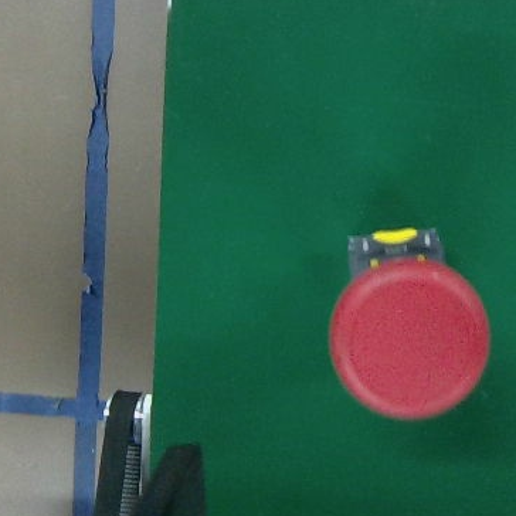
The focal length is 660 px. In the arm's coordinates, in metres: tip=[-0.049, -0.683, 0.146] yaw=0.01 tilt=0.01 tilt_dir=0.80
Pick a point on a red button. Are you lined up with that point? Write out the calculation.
Red button: pixel (408, 335)
Spot straight below the gripper: (383, 371)
Error right in the picture ≈ 0.003 m
Error up in the picture ≈ 0.028 m
Picture right, in the arm's axes = (cos(yaw), sin(yaw)) = (cos(0.01), sin(0.01)) = (1.000, 0.010)
Picture up, in the arm's axes = (-sin(yaw), cos(yaw)) = (-0.010, 1.000)
Move = error right × picture right + error up × picture up = 0.003 × (1.000, 0.010) + 0.028 × (-0.010, 1.000) = (0.003, 0.028) m
Goal = tip + move = (-0.049, -0.683) + (0.003, 0.028) = (-0.046, -0.655) m
Distance to move = √(0.003² + 0.028²) = 0.028 m
Lined up (within 0.02 m)? 0.028 ≥ 0.02, so no
